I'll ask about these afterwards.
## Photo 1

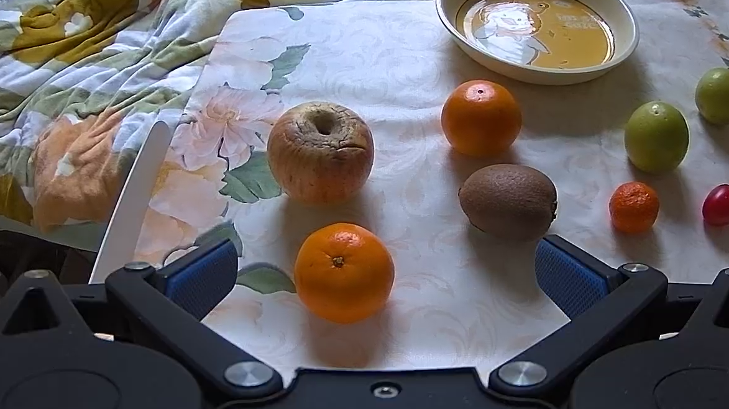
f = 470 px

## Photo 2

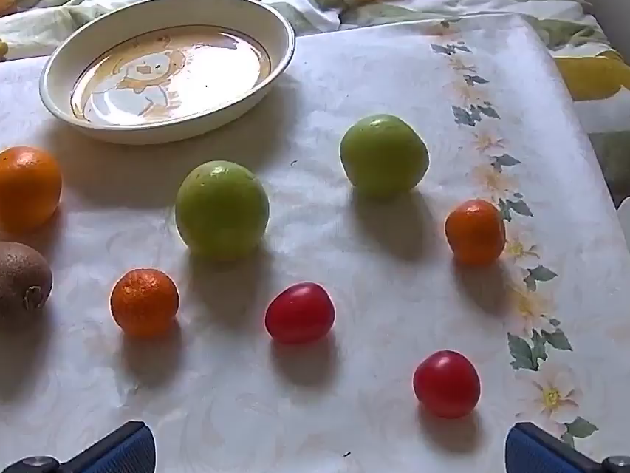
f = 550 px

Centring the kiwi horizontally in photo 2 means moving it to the right.
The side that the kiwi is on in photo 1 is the right.
